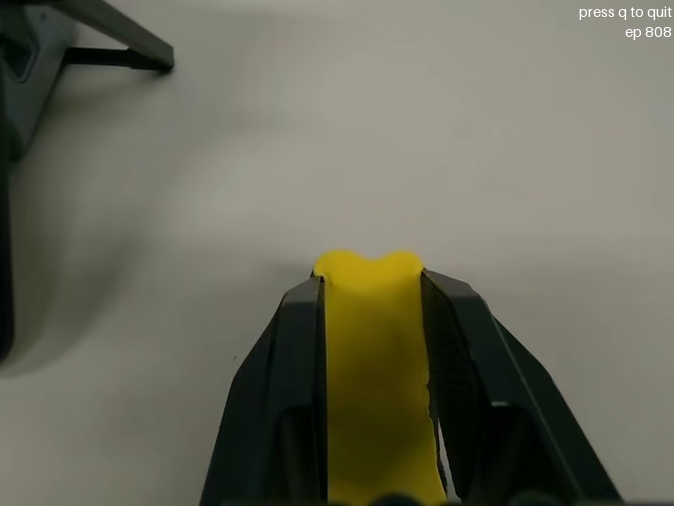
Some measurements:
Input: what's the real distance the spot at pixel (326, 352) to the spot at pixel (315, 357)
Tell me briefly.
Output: Looks like 2.4 centimeters.
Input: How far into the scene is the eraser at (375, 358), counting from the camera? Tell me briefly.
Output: It's roughly 9.2 centimeters from the lens.
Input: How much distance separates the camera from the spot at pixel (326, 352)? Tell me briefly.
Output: 9.0 centimeters from the camera.
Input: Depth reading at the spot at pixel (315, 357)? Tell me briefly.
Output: It's about 6.7 centimeters away.
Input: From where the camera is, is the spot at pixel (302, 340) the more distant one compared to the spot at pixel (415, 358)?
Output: Nope
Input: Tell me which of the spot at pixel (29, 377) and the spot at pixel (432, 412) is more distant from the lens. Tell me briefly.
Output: The spot at pixel (29, 377) is more distant.
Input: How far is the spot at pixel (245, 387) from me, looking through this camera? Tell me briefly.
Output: 6.5 centimeters, roughly.
